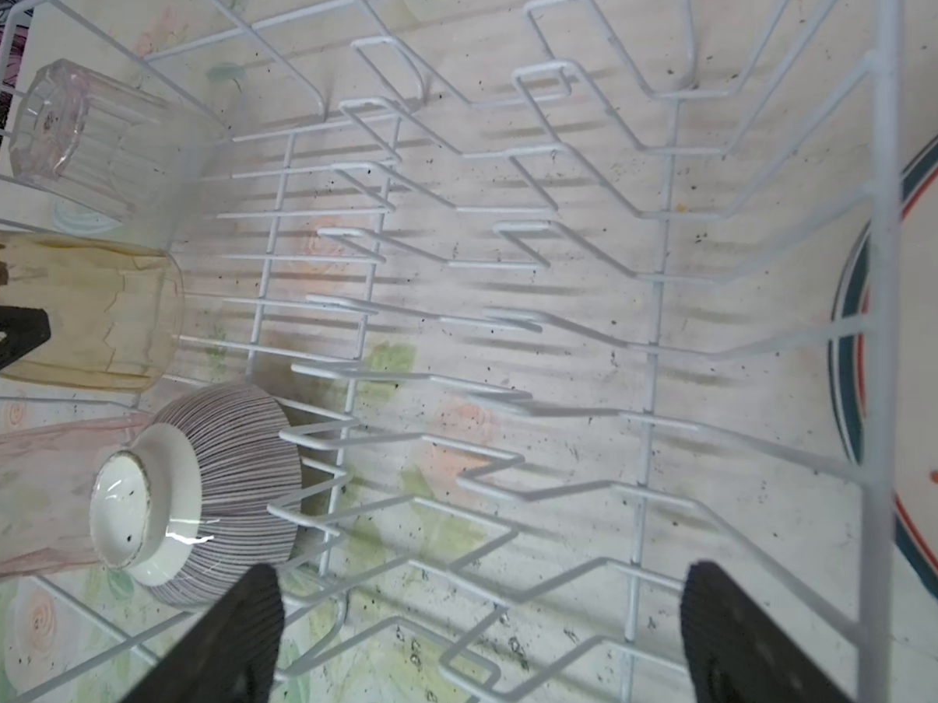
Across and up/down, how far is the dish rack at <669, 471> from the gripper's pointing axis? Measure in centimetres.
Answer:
Move 7.9 cm right and 6.9 cm down.
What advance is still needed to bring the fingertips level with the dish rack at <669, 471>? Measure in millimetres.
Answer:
Estimated 97 mm.
